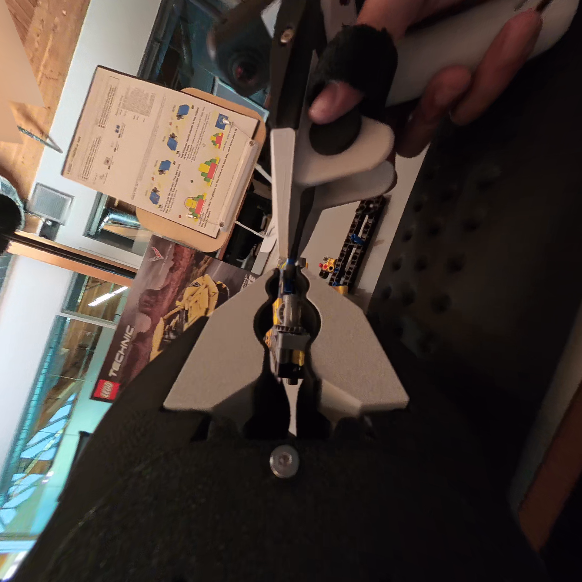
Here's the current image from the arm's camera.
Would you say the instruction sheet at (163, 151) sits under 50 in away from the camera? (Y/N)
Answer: Y
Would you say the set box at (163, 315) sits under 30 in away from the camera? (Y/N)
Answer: Y
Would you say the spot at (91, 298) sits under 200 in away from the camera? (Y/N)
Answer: Y
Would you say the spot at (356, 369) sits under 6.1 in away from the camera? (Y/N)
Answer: Y
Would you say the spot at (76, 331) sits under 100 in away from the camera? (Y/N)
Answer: N
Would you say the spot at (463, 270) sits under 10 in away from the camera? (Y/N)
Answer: Y
